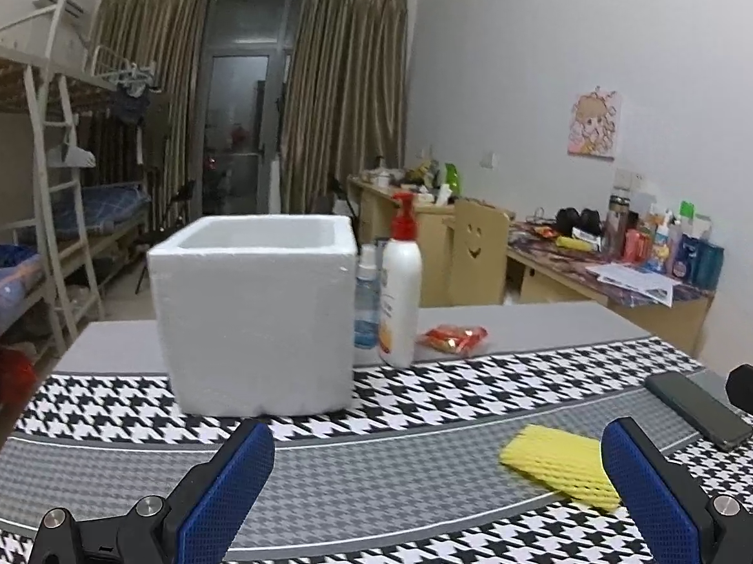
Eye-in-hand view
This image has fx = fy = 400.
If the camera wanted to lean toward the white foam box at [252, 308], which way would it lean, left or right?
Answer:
left
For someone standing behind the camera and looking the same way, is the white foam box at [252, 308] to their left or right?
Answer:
left
